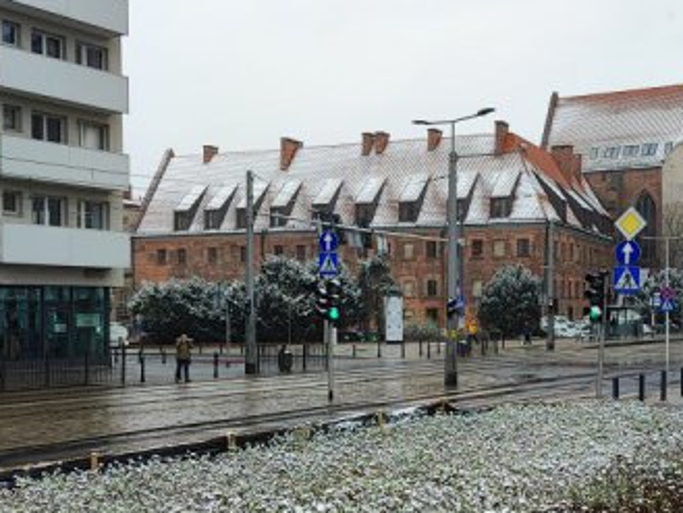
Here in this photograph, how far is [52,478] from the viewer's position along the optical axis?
905cm

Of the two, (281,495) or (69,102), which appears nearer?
(281,495)

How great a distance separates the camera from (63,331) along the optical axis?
3775 centimetres

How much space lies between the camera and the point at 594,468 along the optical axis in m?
7.93

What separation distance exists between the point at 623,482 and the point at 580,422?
13.5 ft

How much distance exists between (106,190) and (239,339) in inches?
1057

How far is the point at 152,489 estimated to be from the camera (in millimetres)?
7996

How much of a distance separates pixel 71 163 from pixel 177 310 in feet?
92.0

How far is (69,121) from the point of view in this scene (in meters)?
39.1

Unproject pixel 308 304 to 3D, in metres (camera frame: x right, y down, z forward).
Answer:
(-1.97, 2.96, 61.91)

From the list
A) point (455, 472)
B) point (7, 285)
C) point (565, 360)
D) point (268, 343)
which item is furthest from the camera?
point (268, 343)

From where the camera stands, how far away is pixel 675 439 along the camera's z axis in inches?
391

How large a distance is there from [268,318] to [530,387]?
34871mm

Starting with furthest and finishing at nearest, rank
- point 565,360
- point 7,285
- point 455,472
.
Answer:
1. point 565,360
2. point 7,285
3. point 455,472

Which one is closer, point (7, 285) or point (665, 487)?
point (665, 487)

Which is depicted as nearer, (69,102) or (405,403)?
(405,403)

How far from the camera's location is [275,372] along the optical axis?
3984 centimetres

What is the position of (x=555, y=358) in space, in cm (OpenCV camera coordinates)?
(1054, 501, 4873)

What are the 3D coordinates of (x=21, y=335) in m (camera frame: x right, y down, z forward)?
(-11.00, 2.79, 36.11)

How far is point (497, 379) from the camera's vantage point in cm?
3426

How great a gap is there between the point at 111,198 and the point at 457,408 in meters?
22.2

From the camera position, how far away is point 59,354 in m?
37.3

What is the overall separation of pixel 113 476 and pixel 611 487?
418cm
